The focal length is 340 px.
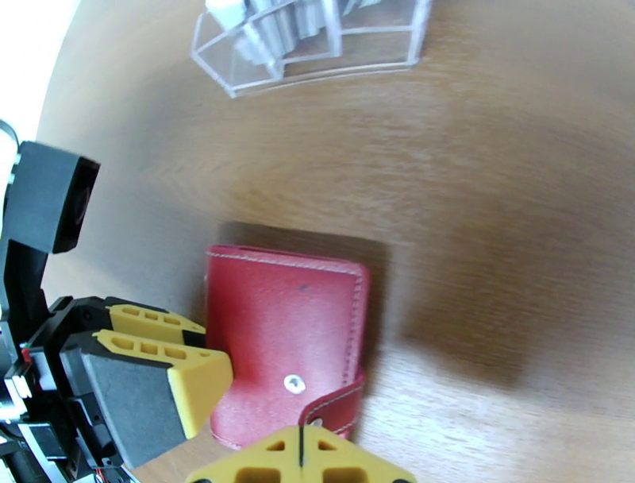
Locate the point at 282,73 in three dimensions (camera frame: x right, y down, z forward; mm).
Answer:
(-15, -90, 140)

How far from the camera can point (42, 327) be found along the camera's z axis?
107 mm

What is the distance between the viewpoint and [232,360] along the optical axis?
146 millimetres

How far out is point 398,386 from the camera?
5.07 inches

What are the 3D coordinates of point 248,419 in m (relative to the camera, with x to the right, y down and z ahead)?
(-0.031, 0.075, 0.146)

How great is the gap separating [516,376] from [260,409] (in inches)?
4.41

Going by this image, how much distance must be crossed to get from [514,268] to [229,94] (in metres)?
0.16

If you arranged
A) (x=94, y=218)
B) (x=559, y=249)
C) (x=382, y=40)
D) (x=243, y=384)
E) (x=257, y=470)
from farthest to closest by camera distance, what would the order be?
(x=94, y=218)
(x=243, y=384)
(x=382, y=40)
(x=559, y=249)
(x=257, y=470)

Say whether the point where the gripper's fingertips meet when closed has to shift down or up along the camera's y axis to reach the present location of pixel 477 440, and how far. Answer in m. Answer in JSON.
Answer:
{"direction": "down", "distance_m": 0.027}

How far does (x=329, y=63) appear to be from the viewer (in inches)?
5.11

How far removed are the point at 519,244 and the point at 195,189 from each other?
0.16 meters

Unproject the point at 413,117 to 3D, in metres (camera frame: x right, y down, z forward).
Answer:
(0.039, -0.056, 0.117)

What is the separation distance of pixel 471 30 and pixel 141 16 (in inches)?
10.74

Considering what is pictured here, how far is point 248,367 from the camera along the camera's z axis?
0.14 metres

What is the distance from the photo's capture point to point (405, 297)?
12.6cm

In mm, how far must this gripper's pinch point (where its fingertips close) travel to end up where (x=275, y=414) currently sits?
58

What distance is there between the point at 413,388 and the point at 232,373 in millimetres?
80

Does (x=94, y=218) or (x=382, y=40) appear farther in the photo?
(x=94, y=218)

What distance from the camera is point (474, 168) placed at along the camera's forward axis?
0.11 meters

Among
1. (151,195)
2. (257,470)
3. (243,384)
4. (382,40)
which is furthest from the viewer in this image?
(151,195)

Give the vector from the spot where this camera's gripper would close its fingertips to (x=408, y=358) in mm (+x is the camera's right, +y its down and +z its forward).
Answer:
(36, -10, 36)

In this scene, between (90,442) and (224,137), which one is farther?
(224,137)

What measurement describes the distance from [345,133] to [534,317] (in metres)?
0.10

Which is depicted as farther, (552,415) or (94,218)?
(94,218)

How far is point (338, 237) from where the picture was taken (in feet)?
0.45

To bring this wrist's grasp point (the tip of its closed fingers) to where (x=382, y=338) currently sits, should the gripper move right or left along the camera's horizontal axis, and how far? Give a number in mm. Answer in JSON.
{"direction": "right", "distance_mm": 25}

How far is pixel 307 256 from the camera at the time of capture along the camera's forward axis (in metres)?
0.13
